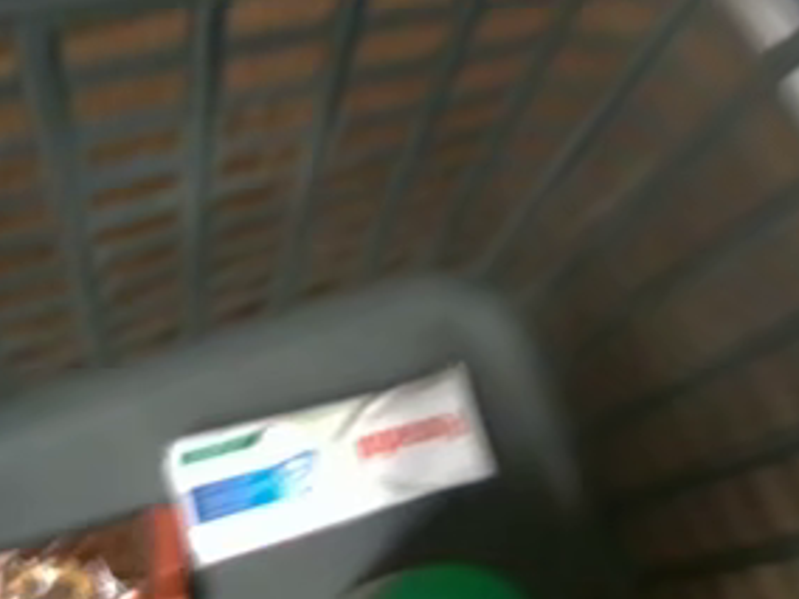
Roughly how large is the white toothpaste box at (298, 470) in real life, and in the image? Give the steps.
True size ≈ 12.5 cm
Edges: (178, 506), (480, 417)
Size in the image = √((480 − 178)² + (506 − 417)²) = 315 px
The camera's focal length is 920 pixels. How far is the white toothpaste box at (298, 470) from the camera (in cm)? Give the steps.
Depth = focal length × true size ÷ size in the image = 920 × 12.5 ÷ 315 = 36.5 cm
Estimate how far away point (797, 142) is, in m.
0.260
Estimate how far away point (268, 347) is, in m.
0.395
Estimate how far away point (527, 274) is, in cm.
40.8
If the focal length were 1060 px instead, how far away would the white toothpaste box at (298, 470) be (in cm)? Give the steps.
Depth = focal length × true size ÷ size in the image = 1060 × 12.5 ÷ 315 = 42.1 cm
